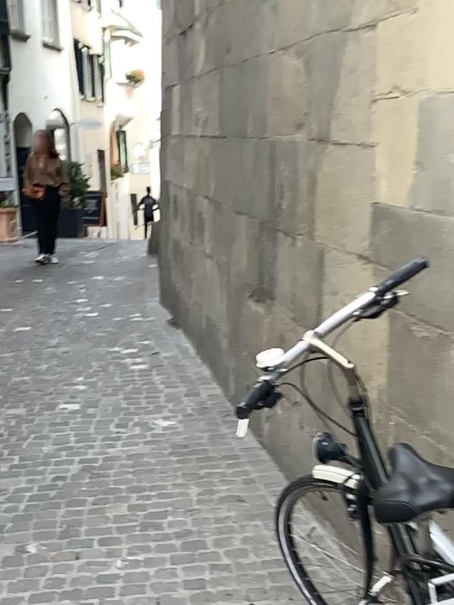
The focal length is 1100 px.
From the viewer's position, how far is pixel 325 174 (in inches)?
154

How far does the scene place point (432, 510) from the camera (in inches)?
68.6

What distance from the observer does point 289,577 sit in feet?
11.3

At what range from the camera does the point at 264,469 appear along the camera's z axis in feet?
14.8

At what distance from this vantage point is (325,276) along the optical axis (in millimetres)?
3884

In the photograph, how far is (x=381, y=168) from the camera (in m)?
3.30

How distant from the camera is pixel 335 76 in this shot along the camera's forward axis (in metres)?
3.81
